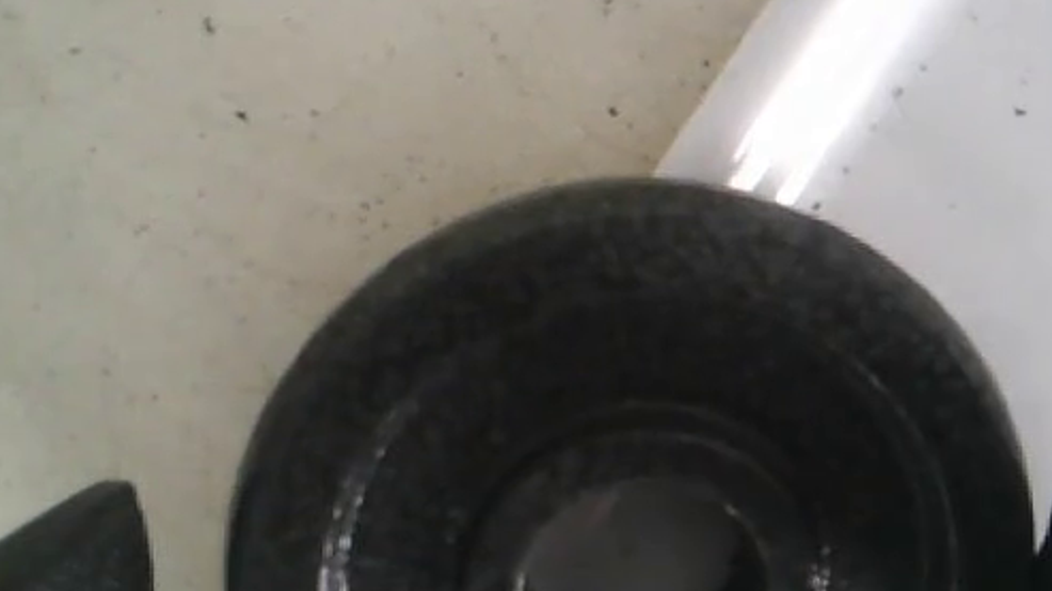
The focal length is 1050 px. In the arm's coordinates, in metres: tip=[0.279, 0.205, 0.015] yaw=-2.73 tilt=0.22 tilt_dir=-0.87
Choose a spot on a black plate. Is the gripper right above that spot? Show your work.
Black plate: at (628, 538)
Spot straight below the gripper: (599, 530)
Gap right in the image ≈ 0.003 m
Gap up in the image ≈ -0.003 m
Image right, in the arm's axes = (cos(yaw), sin(yaw)) = (cos(-2.73), sin(-2.73)) = (-0.916, -0.400)
Image up, in the arm's axes = (-sin(yaw), cos(yaw)) = (0.400, -0.916)
Move = gap right · image right + gap up · image up = 0.003 · (-0.916, -0.400) + (-0.003) · (0.400, -0.916) = (-0.004, 0.002) m
New position = tip + move = (0.279, 0.205) + (-0.004, 0.002) = (0.275, 0.207) m
Length of the move = √((-0.004)² + 0.002²) = 0.004 m
Lined up (within 0.02 m)? 0.004 < 0.02, so yes
